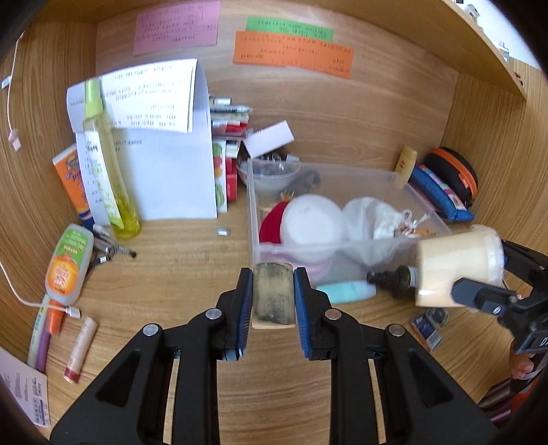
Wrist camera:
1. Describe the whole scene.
A wooden surface with wood panels around it holds a clear bin of mixed items, a tall bottle of yellow-green liquid, markers and other small things. Coloured paper notes are stuck to the back panel, and sheets of white paper stand against it. Dark gripper fingers reach in from the bottom, and another dark gripper at the right holds a pale block-like object.
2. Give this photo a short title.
Gripper over a cluttered wooden desk
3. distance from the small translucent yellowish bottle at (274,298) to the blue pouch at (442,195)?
roughly 16 inches
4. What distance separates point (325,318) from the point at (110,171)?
roughly 10 inches
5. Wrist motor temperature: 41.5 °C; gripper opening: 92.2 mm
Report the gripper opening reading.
The gripper opening reads 92.2 mm.
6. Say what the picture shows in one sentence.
A dark gripper holds a small pale object over a wooden surface with a clear plastic bin, bottles and other odds and ends on it.
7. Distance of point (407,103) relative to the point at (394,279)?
roughly 15 inches
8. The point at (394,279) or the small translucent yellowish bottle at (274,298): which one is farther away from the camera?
the point at (394,279)
